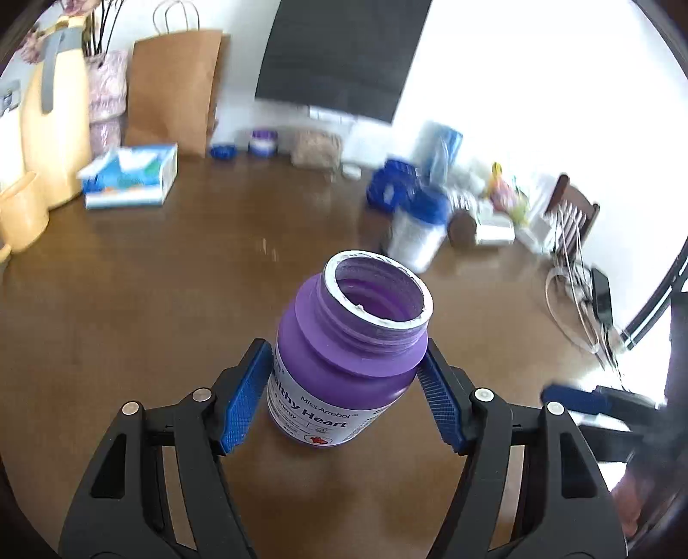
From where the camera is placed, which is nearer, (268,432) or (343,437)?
(343,437)

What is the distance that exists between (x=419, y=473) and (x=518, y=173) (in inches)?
34.62

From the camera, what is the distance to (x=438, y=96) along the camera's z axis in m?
0.498

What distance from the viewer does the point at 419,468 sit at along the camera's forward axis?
5.75 inches

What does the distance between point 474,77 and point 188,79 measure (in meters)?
0.638

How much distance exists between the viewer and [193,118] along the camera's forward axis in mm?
372

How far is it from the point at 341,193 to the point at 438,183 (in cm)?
22.9

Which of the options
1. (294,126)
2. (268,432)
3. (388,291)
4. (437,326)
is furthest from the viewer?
(294,126)

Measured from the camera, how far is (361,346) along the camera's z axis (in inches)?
3.17

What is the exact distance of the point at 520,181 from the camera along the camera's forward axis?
681 millimetres

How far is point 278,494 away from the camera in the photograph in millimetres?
115

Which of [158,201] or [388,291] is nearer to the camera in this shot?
[388,291]

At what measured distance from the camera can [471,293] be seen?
322 millimetres

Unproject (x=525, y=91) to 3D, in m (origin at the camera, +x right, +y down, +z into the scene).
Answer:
(0.532, -0.532, 0.482)

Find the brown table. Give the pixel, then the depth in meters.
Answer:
(129,323), 0.162 meters

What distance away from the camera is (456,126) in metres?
0.559

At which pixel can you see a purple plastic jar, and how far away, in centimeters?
(348, 357), 8.1 centimeters

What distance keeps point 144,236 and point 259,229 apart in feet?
0.459

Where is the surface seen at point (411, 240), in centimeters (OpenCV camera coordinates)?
(7.6, -3.8, 28.0)
